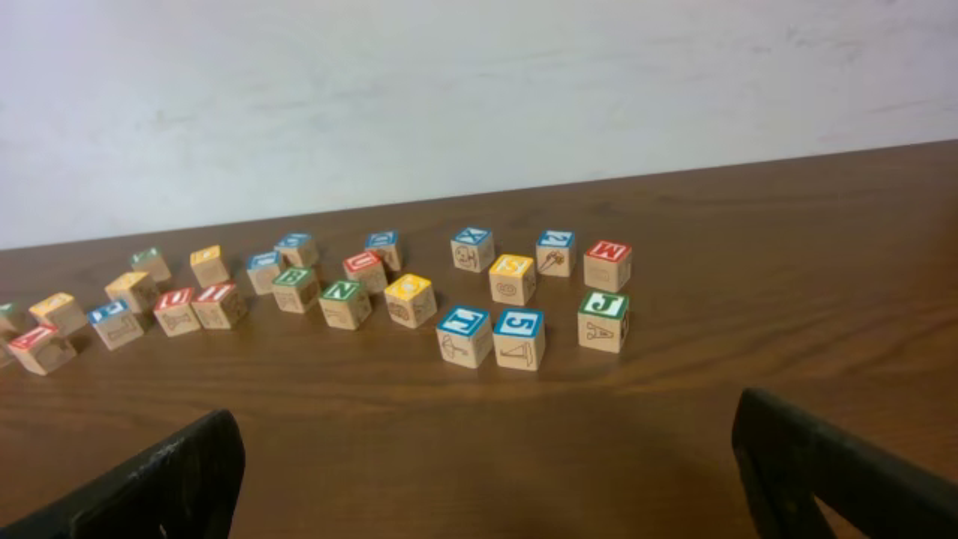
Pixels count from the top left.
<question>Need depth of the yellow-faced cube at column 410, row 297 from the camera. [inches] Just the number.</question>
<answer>15</answer>
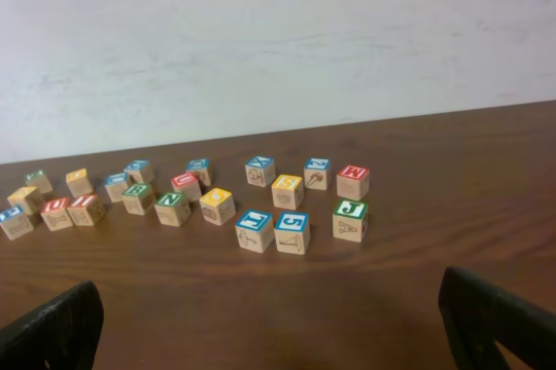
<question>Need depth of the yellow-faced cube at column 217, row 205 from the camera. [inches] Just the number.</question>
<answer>15</answer>
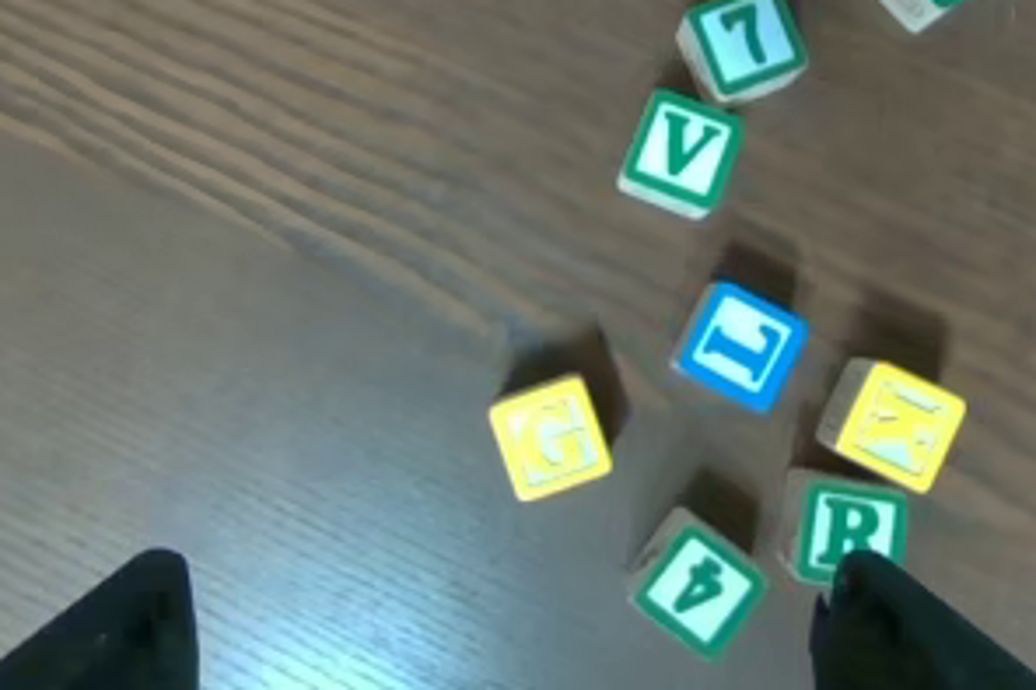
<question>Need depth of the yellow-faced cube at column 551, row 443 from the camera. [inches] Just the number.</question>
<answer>13</answer>
